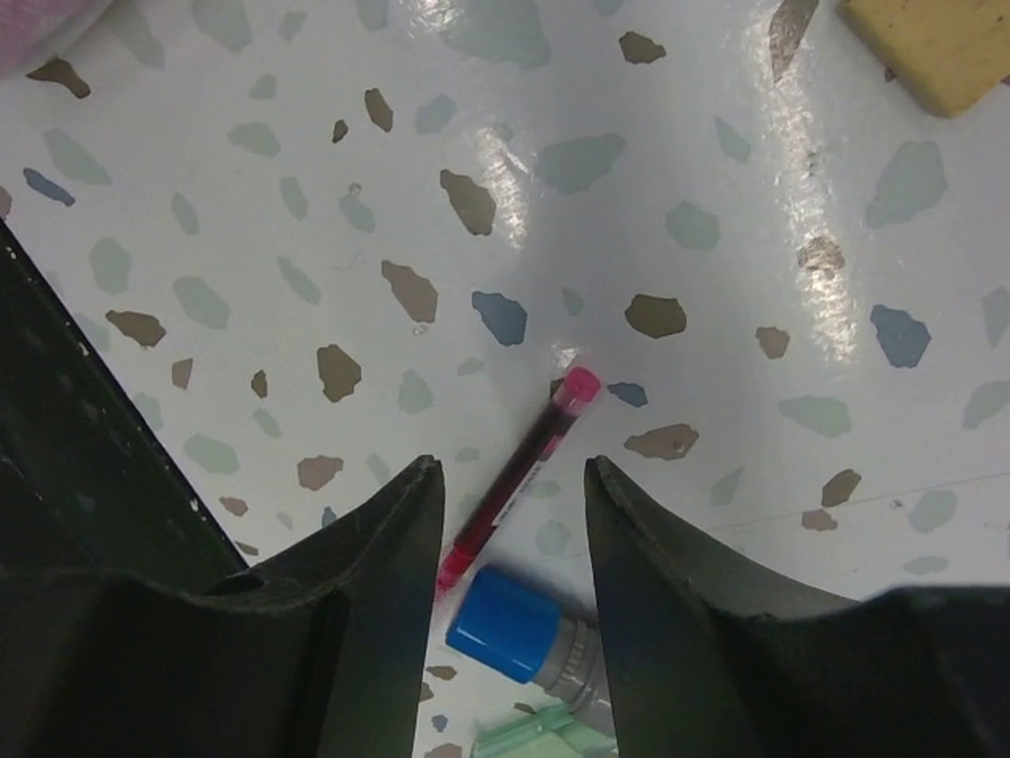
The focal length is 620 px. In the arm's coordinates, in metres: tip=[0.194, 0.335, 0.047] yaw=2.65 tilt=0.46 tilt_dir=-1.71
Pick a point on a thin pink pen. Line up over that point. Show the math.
Thin pink pen: at (518, 476)
Going straight down, the gripper lands at: (534, 394)
Offset right in the image: about -0.004 m
Offset up in the image: about -0.025 m
Image right, in the arm's axes = (cos(yaw), sin(yaw)) = (cos(2.65), sin(2.65)) = (-0.882, 0.472)
Image up, in the arm's axes = (-sin(yaw), cos(yaw)) = (-0.472, -0.882)
Move = offset right * image right + offset up * image up = -0.004 * (-0.882, 0.472) + (-0.025) * (-0.472, -0.882) = (0.015, 0.020) m
New position = tip + move = (0.194, 0.335) + (0.015, 0.020) = (0.209, 0.355) m
Length of the move = sqrt(0.015^2 + 0.020^2) = 0.025 m
Lined up before moving (within 0.02 m)? 0.025 >= 0.02, so no
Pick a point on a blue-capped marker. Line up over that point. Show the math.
Blue-capped marker: at (521, 627)
Going straight down, the gripper lands at: (534, 394)
Offset right in the image: about 0.000 m
Offset up in the image: about -0.075 m
Image right, in the arm's axes = (cos(yaw), sin(yaw)) = (cos(2.65), sin(2.65)) = (-0.882, 0.472)
Image up, in the arm's axes = (-sin(yaw), cos(yaw)) = (-0.472, -0.882)
Move = offset right * image right + offset up * image up = 0.000 * (-0.882, 0.472) + (-0.075) * (-0.472, -0.882) = (0.035, 0.066) m
New position = tip + move = (0.194, 0.335) + (0.035, 0.066) = (0.229, 0.401) m
Length of the move = sqrt(0.035^2 + 0.066^2) = 0.075 m
Lined up before moving (within 0.02 m)? 0.075 >= 0.02, so no
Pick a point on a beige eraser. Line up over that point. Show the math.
Beige eraser: at (931, 48)
Going straight down, the gripper lands at: (534, 394)
Offset right in the image: about 0.078 m
Offset up in the image: about 0.089 m
Image right, in the arm's axes = (cos(yaw), sin(yaw)) = (cos(2.65), sin(2.65)) = (-0.882, 0.472)
Image up, in the arm's axes = (-sin(yaw), cos(yaw)) = (-0.472, -0.882)
Move = offset right * image right + offset up * image up = 0.078 * (-0.882, 0.472) + 0.089 * (-0.472, -0.882) = (-0.111, -0.042) m
New position = tip + move = (0.194, 0.335) + (-0.111, -0.042) = (0.083, 0.293) m
Length of the move = sqrt((-0.111)^2 + (-0.042)^2) = 0.119 m
Lined up before moving (within 0.02 m)? 0.119 >= 0.02, so no
